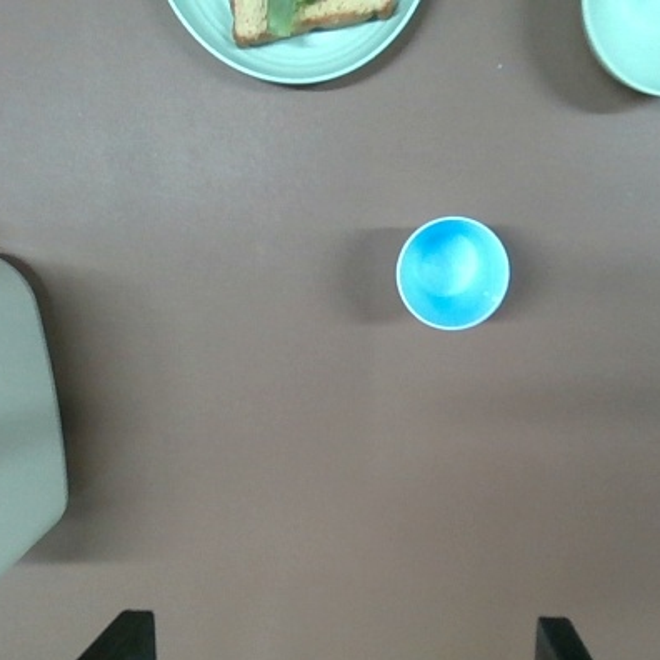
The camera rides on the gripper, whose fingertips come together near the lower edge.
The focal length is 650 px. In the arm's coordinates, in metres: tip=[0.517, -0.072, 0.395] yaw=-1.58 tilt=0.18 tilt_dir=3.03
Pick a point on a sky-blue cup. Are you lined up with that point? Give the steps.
Sky-blue cup: at (454, 270)
Where the gripper would land: (382, 355)
Error right in the image ≈ 0.058 m
Error up in the image ≈ 0.071 m
Image right, in the arm's axes = (cos(yaw), sin(yaw)) = (cos(-1.58), sin(-1.58)) = (-0.009, -1.000)
Image up, in the arm's axes = (-sin(yaw), cos(yaw)) = (1.000, -0.009)
Move = error right × image right + error up × image up = 0.058 × (-0.009, -1.000) + 0.071 × (1.000, -0.009) = (0.070, -0.059) m
New position = tip + move = (0.517, -0.072) + (0.070, -0.059) = (0.587, -0.131) m
Length of the move = √(0.070² + (-0.059)²) = 0.092 m
Lined up (within 0.02 m)? 0.092 ≥ 0.02, so no
